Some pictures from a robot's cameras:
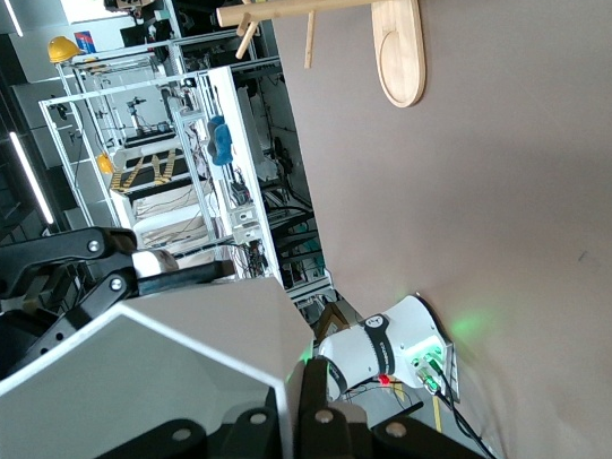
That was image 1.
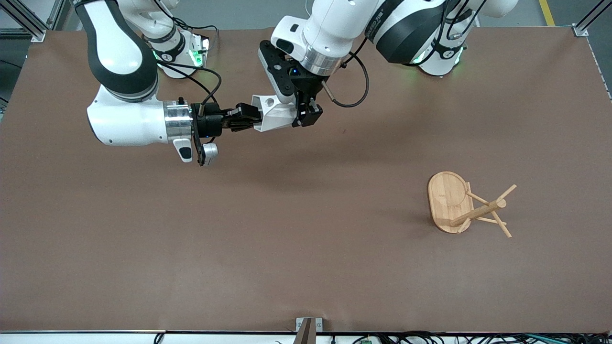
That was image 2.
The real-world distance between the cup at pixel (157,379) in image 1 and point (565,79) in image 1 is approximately 50.2 centimeters.
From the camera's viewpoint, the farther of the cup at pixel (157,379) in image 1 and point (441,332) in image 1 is point (441,332) in image 1.
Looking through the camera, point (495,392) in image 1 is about 79.5 centimeters away.
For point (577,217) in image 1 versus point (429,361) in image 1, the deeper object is point (429,361) in image 1.
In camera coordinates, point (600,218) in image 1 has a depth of 47.5 centimeters.
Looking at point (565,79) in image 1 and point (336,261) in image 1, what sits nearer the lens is point (565,79) in image 1.
